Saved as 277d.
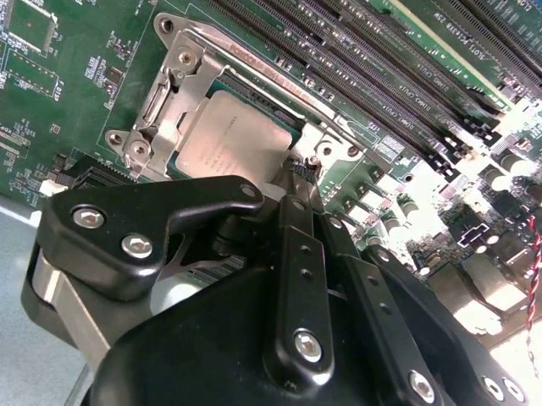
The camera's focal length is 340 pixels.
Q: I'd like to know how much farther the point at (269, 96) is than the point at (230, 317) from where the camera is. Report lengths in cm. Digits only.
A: 6.9
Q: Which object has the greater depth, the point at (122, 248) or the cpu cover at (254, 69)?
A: cpu cover at (254, 69)
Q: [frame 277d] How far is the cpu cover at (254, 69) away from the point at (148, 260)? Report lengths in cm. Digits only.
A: 9.4
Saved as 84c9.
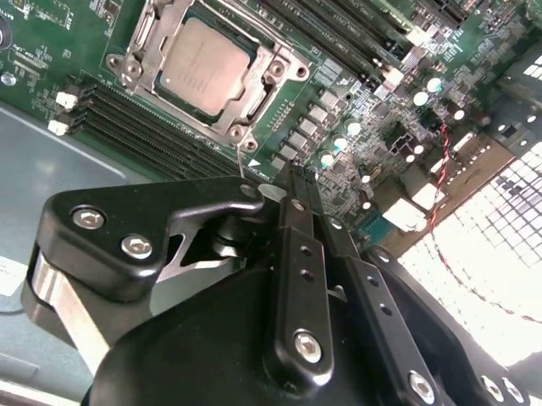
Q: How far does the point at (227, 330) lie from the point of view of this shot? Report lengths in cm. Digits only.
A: 6.8
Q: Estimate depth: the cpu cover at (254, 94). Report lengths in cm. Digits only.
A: 19.5
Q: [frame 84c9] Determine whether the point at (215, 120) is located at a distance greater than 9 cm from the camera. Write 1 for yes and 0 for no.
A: 1
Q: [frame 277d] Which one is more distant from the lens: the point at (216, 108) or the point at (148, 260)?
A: point at (216, 108)
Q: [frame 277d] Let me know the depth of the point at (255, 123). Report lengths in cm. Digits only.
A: 14.0
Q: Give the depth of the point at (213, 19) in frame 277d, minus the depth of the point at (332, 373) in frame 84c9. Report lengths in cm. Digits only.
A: 6.4
